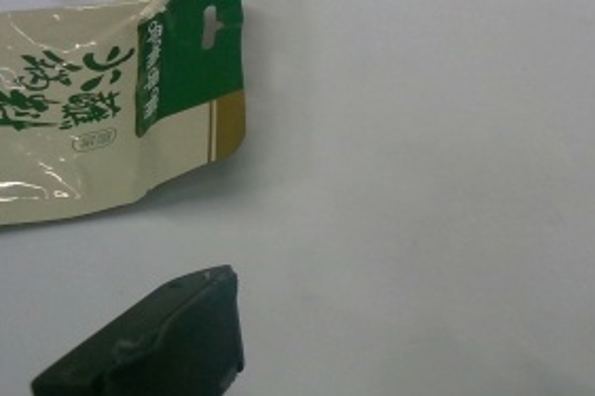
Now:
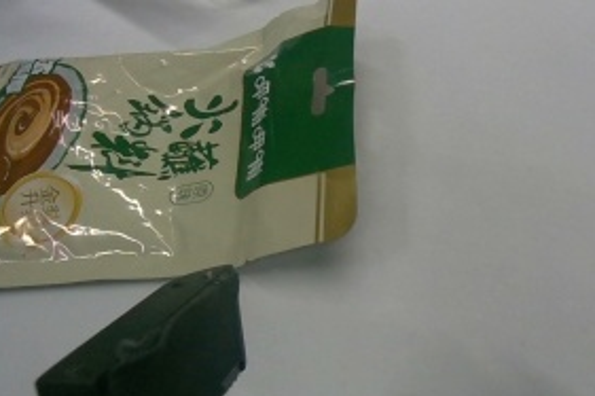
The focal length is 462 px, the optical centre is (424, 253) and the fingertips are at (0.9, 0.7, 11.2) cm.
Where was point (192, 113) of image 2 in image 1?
[92, 67]
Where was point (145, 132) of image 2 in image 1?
[42, 86]
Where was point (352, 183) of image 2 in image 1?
[241, 105]
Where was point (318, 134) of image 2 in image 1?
[208, 66]
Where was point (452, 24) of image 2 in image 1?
out of view
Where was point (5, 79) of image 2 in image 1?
out of view
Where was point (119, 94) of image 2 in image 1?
[11, 50]
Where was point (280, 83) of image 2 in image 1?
[171, 24]
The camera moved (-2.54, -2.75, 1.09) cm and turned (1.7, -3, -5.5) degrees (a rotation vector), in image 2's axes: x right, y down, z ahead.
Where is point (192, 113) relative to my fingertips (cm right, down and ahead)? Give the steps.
Match in image 1: (92, 67)
Lens distortion: small
With the camera's turn undone = (92, 67) rotated by (-1.7, 3, 5.5) degrees = (149, 60)
Parallax in y = 60 - 113 = -53 px
Pixels from centre = 60 - 253 = -193 px
Depth = (focal length * move down - pixels from centre * move ahead) / parallax = (462 * (-2.75) - (-193) * 1.09) / (-53) = (-1270.5 - (-210.37)) / (-53) = -1060.13 / (-53) = 20.0 cm
Right of the camera = (x - centre x) * depth / focal length = (192 - 424) * 20.0 / 462 = -10.0 cm
Down from the camera = (y - centre y) * depth / focal length = (113 - 253) * 20.0 / 462 = -6.1 cm
Offset = (right, down, depth) - fingertips = (-10.0, -6.1, 20.0) - (0.9, 0.7, 11.2) = (-10.9, -6.8, 8.8) cm
Would closing now pinch that exact spot? no
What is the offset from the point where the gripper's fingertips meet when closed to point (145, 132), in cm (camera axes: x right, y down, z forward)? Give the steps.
Match in image 1: (42, 86)
Lens distortion: small
With the camera's turn undone = (42, 86) rotated by (-1.7, 3, 5.5) degrees = (101, 75)
Parallax in y = 75 - 132 = -57 px
Pixels from centre = 75 - 253 = -178 px
Depth = (focal length * move down - pixels from centre * move ahead) / parallax = (462 * (-2.75) - (-178) * 1.09) / (-57) = (-1270.5 - (-194.02)) / (-57) = -1076.48 / (-57) = 18.9 cm
Right of the camera ~ -11.6 cm
Down from the camera ~ -5.0 cm
Offset = (right, down, depth) - fingertips = (-11.6, -5.0, 18.9) - (0.9, 0.7, 11.2) = (-12.5, -5.7, 7.7) cm
Would closing now pinch that exact spot? no
